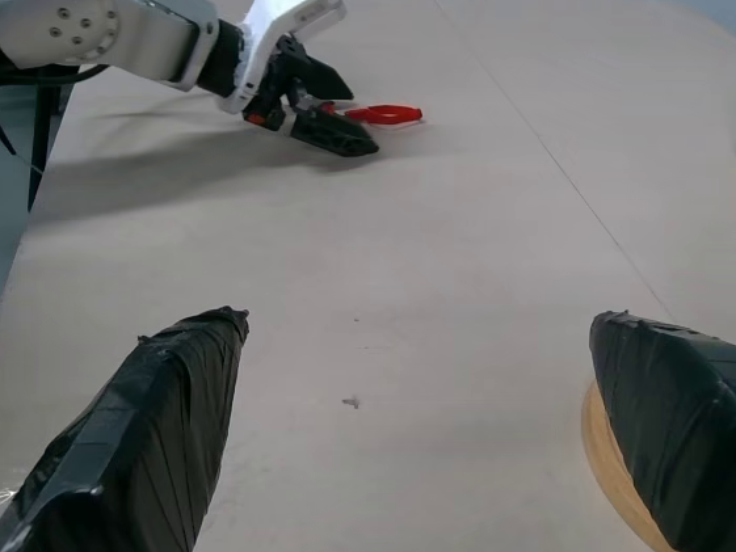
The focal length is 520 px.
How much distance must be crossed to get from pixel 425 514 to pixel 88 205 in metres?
0.281

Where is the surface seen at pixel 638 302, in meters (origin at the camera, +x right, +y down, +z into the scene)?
(0.166, 0.016, 0.317)

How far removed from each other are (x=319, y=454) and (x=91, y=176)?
0.848 ft

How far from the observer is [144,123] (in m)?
0.400

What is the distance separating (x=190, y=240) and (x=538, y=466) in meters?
0.235

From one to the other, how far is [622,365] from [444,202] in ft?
0.933

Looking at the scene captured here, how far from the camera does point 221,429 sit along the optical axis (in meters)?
0.087

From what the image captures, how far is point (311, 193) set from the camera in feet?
1.178

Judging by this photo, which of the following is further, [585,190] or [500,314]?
[585,190]

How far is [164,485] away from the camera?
0.212ft

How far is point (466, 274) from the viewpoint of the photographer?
31.8 centimetres

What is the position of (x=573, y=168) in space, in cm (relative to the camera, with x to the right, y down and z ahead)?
(16.4, -8.6, 41.3)

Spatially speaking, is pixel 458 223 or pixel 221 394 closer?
pixel 221 394

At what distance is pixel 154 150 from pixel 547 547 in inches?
13.91

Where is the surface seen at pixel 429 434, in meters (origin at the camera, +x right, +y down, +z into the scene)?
(0.029, 0.075, 0.242)

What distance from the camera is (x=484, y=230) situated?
13.73 inches

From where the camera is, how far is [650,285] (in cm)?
32.8

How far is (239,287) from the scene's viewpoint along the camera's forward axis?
0.297 meters

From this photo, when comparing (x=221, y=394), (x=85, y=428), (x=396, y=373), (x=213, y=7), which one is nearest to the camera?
(x=85, y=428)

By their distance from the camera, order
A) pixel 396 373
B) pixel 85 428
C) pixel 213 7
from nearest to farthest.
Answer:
pixel 85 428
pixel 396 373
pixel 213 7

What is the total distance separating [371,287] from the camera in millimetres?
304

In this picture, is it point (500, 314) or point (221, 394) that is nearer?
point (221, 394)

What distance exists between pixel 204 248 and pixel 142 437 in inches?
10.61
